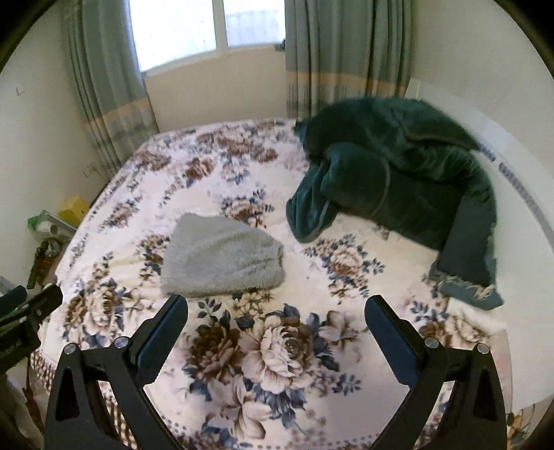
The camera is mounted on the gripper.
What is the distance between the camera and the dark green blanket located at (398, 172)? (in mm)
564 mm
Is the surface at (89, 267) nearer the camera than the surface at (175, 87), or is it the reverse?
the surface at (89, 267)
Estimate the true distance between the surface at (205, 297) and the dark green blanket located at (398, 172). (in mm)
639 mm
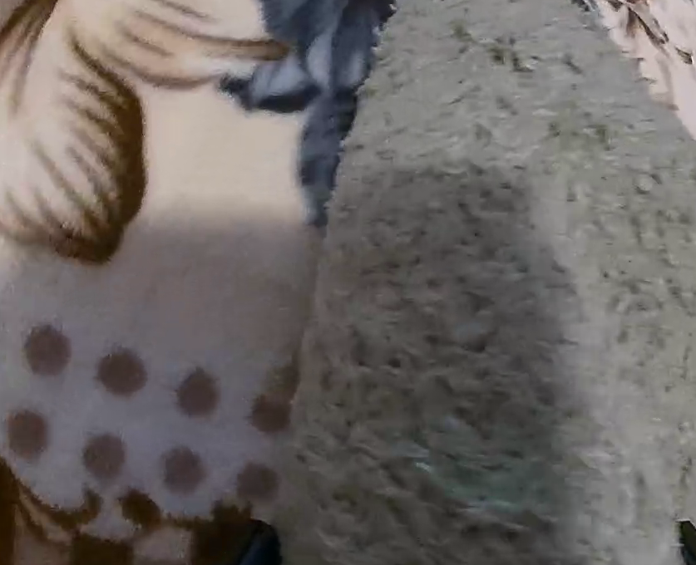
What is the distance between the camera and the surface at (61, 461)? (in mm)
102 mm
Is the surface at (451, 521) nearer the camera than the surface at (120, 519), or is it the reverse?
the surface at (451, 521)
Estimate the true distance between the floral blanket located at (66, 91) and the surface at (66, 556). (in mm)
115 mm
